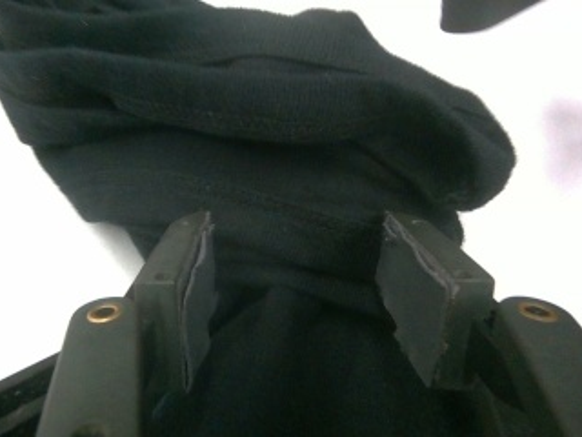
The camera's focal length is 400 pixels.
| the point at (299, 95) depth estimate | 10cm. |
| the point at (117, 190) camera distance | 12cm. |
| the point at (108, 40) depth (from camera) | 10cm. |
| the point at (8, 135) observed depth | 16cm. |
| real distance the point at (108, 40) to the point at (13, 233) | 8cm. |
